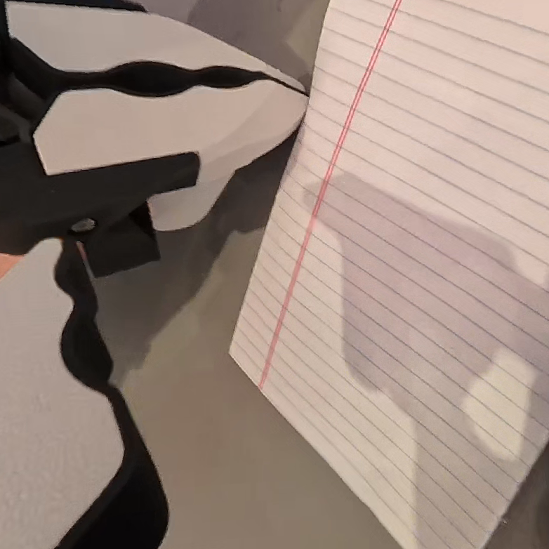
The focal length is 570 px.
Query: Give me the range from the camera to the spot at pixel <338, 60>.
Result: 19.4 centimeters.
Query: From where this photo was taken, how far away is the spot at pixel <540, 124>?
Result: 14.0 centimeters.
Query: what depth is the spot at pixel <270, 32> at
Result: 22.2 centimeters.
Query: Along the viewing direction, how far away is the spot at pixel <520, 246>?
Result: 14.7 centimeters.
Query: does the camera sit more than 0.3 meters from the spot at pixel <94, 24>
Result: No.
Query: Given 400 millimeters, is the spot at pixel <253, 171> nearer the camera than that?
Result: Yes.
